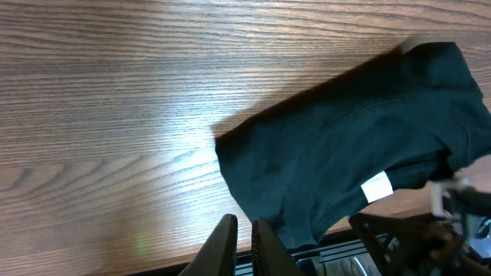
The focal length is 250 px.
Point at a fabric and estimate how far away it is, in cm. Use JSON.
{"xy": [396, 119], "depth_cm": 20.9}
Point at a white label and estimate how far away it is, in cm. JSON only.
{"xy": [377, 187], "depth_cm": 24.0}
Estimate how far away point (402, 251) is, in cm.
25.5
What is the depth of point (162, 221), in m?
0.30
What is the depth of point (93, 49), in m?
0.17
